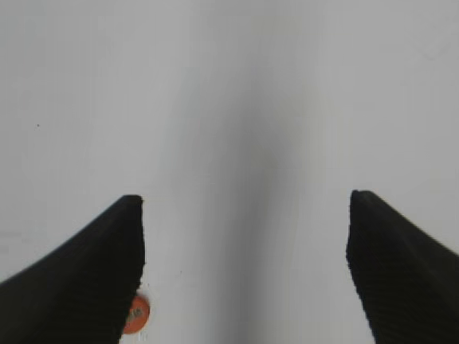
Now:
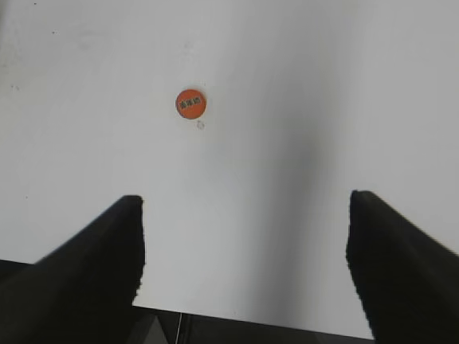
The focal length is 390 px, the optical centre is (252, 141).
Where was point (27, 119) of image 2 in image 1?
out of view
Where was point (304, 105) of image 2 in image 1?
[269, 296]
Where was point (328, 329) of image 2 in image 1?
out of view
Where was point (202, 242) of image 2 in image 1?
out of view
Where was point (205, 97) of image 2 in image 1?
[147, 297]
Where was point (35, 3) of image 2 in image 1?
out of view
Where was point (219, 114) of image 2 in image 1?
[164, 317]
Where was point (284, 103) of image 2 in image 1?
[244, 295]
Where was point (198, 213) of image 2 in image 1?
out of view
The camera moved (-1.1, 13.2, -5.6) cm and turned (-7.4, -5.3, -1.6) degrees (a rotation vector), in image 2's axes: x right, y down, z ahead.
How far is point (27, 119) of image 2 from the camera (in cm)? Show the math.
In image 1: out of view, so can't triangulate
Estimated depth ~ 39.6 cm
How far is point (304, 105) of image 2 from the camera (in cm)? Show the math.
In image 1: (269, 296)
Lens distortion: small
With the camera's turn undone = (269, 296) rotated by (7.4, 5.3, 1.6) degrees = (300, 242)
Shift in y = 242 - 105 = 137 px
Pixels from centre = 242 - 141 = 101 px
Depth = (focal length * move down - pixels from centre * move ahead) / shift = (390 * 13.2 - 101 * (-5.6)) / 137 = (5148 - (-565.6)) / 137 = 5713.6 / 137 = 41.7 cm
